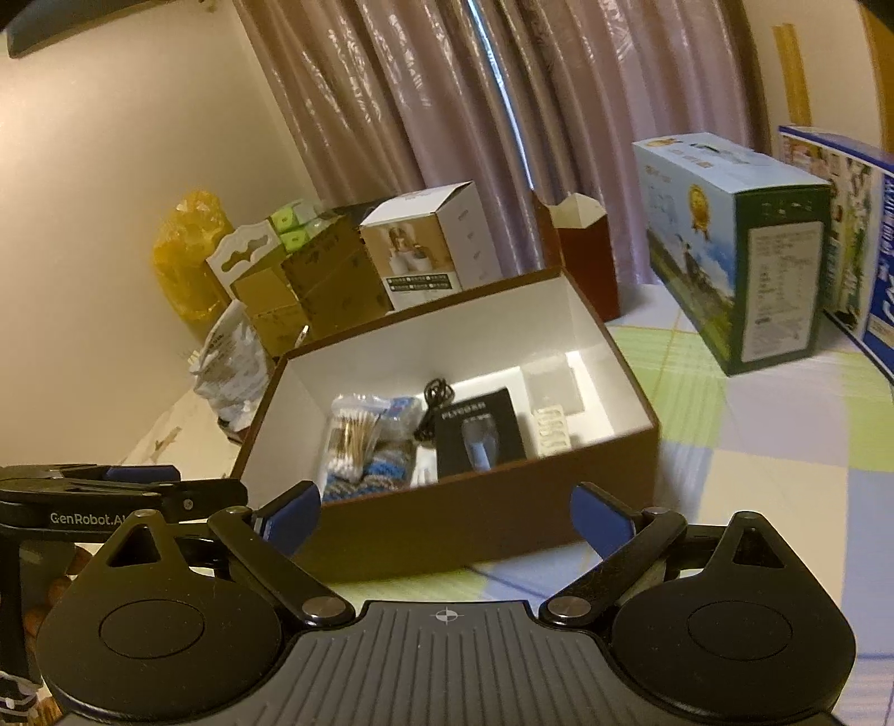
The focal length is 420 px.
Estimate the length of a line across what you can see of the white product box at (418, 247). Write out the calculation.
Physical span ≈ 18.3 cm
Edges: (372, 261), (488, 226)
Span in the image = √((488 - 372)² + (261 - 226)²) = 121 px
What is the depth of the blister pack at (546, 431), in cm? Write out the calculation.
Physical span ≈ 3.0 cm
Edges: (534, 434), (568, 427)
Span in the image = √((568 - 534)² + (434 - 427)²) = 35 px
Depth = focal length · physical span / span in the image = 420 · 3.0 / 35 = 36.0 cm
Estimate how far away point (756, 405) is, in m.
0.335
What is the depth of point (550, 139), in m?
1.151
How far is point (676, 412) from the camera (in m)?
0.372
